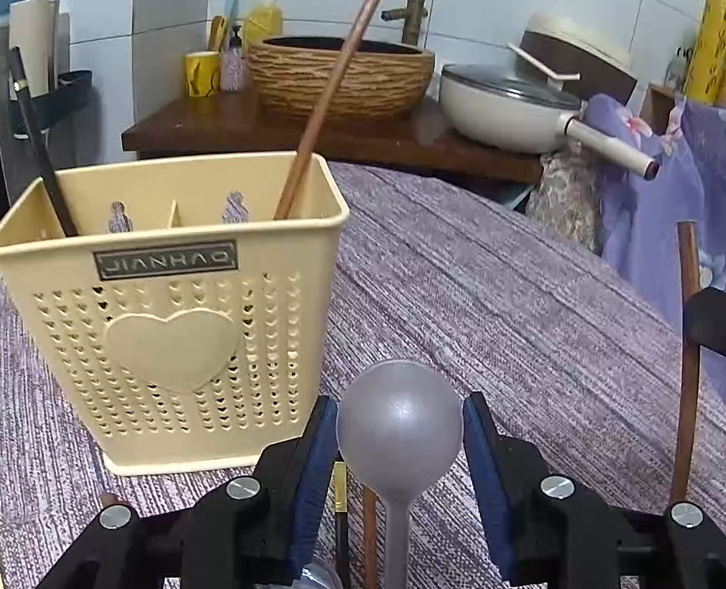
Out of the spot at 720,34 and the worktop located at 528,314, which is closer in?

worktop located at 528,314

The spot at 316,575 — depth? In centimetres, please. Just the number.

16.4

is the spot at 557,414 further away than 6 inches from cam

Yes

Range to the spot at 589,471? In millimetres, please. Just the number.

239

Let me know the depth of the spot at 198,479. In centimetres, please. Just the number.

21.7

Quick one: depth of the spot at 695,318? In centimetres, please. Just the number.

10.6

